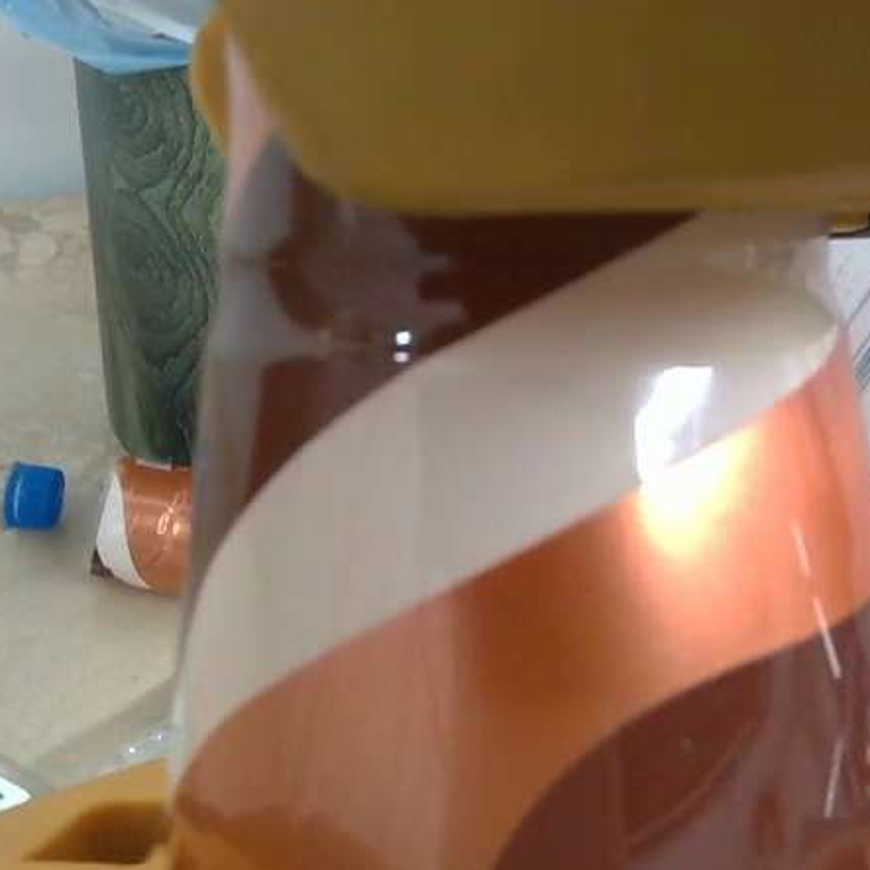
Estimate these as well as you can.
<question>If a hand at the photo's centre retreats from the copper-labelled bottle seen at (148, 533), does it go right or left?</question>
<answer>right</answer>
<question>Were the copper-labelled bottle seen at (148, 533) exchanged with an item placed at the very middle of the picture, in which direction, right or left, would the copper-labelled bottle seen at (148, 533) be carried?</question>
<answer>right</answer>
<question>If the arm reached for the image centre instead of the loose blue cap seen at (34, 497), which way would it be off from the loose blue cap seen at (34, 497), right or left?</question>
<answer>right</answer>
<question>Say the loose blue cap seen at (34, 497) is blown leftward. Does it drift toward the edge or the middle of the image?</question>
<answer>the edge</answer>
